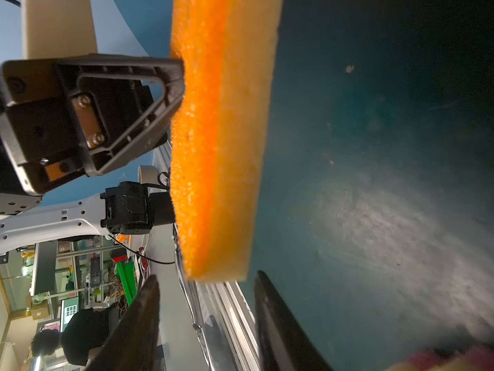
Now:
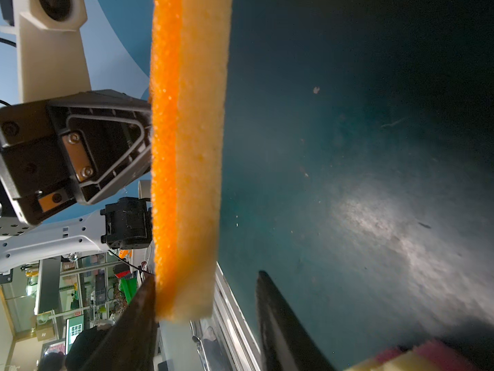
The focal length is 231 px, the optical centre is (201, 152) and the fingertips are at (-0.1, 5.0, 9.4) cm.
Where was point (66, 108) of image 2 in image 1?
[77, 67]
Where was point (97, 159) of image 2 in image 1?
[109, 124]
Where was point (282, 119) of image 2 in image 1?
[303, 101]
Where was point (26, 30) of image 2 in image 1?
out of view
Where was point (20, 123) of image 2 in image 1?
[26, 80]
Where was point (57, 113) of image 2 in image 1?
[67, 73]
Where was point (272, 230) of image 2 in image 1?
[286, 220]
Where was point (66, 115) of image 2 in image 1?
[77, 75]
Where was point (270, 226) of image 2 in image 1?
[283, 215]
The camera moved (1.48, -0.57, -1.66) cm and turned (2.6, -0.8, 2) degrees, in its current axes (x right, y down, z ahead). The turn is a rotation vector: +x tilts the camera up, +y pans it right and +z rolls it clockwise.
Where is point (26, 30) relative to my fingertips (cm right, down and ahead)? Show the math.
Match in image 1: out of view, so can't triangulate
Depth by eye ≈ 14.5 cm
Right of the camera ≈ -11.0 cm
Down from the camera ≈ -7.1 cm
Offset = (right, down, depth) − fingertips = (-11.0, -7.1, 14.5) − (-0.1, 5.0, 9.4) = (-10.9, -12.1, 5.1) cm
Would the fingertips close on that exact spot? no
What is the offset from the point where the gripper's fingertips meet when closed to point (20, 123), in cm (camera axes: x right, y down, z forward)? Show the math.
Match in image 1: (26, 80)
Lens distortion: small, but non-square pixels can throw off triangulation
Depth by eye ≈ 13.1 cm
Right of the camera = (x − centre x) × depth ÷ focal length = (20 − 201) × 13.1 ÷ 231 = -10.3 cm
Down from the camera = (y − centre y) × depth ÷ focal length = (123 − 152) × 13.1 ÷ 231 = -1.6 cm
Offset = (right, down, depth) − fingertips = (-10.3, -1.6, 13.1) − (-0.1, 5.0, 9.4) = (-10.2, -6.6, 3.7) cm
Would the fingertips close on that exact spot? no
